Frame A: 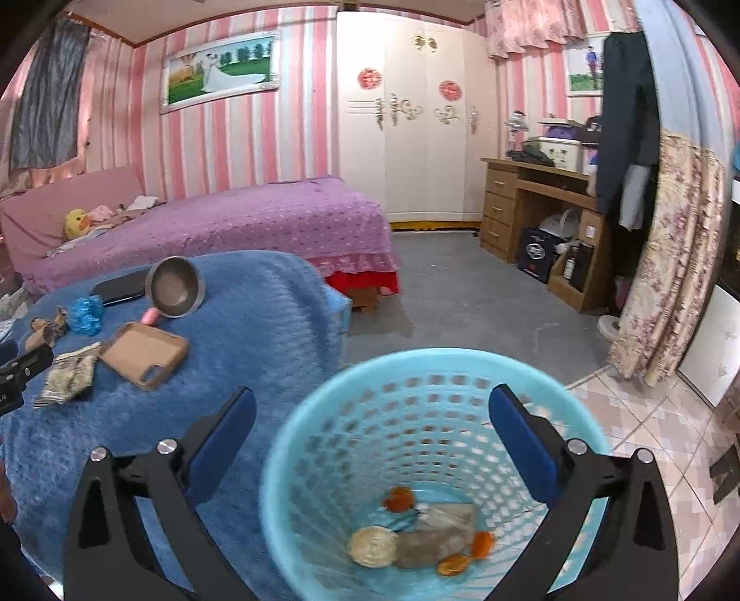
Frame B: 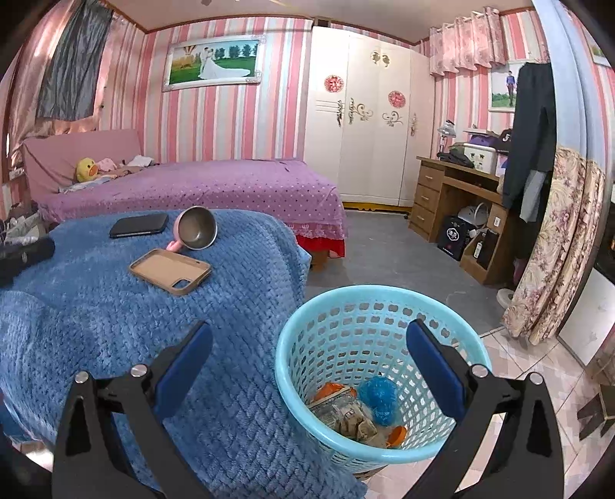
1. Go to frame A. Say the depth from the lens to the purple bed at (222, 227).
~94.8 centimeters
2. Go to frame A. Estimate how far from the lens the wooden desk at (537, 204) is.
~166.9 centimeters
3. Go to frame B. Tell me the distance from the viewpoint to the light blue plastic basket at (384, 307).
~33.7 centimeters
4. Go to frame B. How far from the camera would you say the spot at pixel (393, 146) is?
~241.6 centimeters
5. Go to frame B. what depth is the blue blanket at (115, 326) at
~20.7 centimeters
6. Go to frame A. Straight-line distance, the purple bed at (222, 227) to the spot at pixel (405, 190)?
~183.9 centimeters
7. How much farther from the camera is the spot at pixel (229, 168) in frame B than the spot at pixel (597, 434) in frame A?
149.4 centimeters
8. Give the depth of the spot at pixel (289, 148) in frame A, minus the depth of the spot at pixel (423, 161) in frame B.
56.4 centimeters
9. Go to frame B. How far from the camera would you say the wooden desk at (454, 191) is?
~173.9 centimeters
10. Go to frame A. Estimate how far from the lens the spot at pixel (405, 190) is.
~239.7 centimeters
